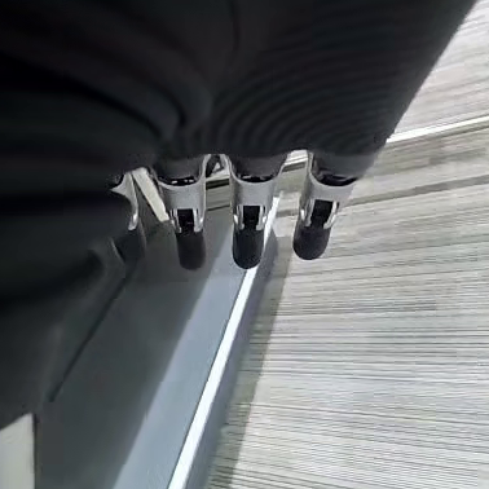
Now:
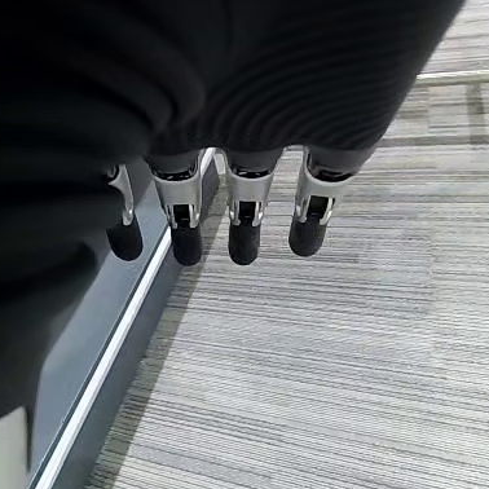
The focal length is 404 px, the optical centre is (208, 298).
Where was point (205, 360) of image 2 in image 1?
[288, 425]
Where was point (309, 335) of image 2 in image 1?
[398, 391]
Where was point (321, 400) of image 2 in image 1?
[423, 463]
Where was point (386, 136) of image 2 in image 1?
[444, 179]
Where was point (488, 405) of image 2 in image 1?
out of view
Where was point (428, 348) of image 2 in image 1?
out of view
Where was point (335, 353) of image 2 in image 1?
[430, 410]
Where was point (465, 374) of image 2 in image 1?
out of view
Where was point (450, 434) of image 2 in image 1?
out of view
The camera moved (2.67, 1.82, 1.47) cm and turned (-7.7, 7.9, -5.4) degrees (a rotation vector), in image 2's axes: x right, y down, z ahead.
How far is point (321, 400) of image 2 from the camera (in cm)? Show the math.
Same point in image 1: (423, 463)
Lens distortion: small
With the camera's turn undone = (423, 463) rotated by (7.7, -7.9, 5.4) degrees = (336, 410)
Shift in x = 336 − 321 = 15 px
Pixels from centre = 336 − 208 = 128 px
Depth = (focal length × move right − pixels from centre × move ahead) / shift = (404 × 2.67 − 128 × 1.47) / 15 = (1078.68 − 188.16) / 15 = 890.52 / 15 = 59.4 cm
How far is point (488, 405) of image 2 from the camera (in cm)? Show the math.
Same point in image 1: out of view, so can't triangulate
Depth ≈ 53.1 cm
